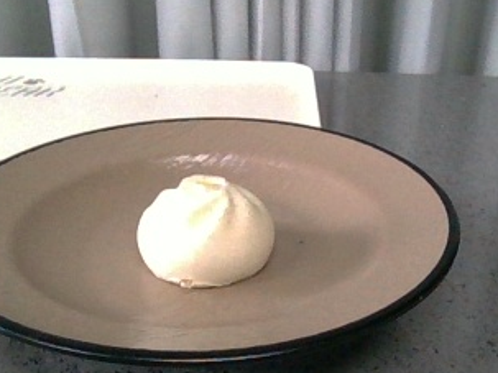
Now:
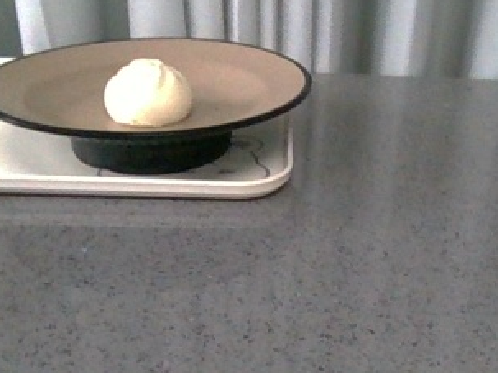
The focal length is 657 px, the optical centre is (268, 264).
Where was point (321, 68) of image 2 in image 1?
[341, 66]
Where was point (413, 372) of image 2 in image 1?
[451, 322]
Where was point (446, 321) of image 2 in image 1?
[478, 281]
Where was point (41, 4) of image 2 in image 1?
[75, 6]
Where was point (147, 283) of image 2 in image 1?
hidden
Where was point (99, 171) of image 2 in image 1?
hidden
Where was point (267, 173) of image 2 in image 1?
hidden
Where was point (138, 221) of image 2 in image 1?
hidden
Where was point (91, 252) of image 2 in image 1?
hidden
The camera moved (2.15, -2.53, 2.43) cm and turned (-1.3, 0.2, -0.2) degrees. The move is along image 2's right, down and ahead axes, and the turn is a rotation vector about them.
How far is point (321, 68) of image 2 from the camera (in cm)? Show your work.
In image 1: (341, 66)
Lens distortion: small
With the camera's turn undone = (341, 66) rotated by (1.3, -0.2, 0.2) degrees = (340, 50)
Parallax in x = 340 - 321 = 19 px
Pixels from centre = 340 - 268 = 72 px
Depth = (focal length * move right - pixels from centre * move ahead) / parallax = (657 * 2.15 - 72 * 2.43) / 19 = (1412.55 - 174.96) / 19 = 1237.59 / 19 = 65.1 cm
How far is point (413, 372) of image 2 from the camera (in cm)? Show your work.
In image 1: (451, 322)
Lens distortion: small
With the camera's turn undone = (451, 322) rotated by (1.3, -0.2, 0.2) degrees = (448, 308)
Parallax in y = 308 - 372 = -64 px
Pixels from centre = 308 - 264 = 44 px
Depth = (focal length * move down - pixels from centre * move ahead) / parallax = (657 * (-2.53) - 44 * 2.43) / (-64) = (-1662.21 - 106.92) / (-64) = -1769.13 / (-64) = 27.6 cm
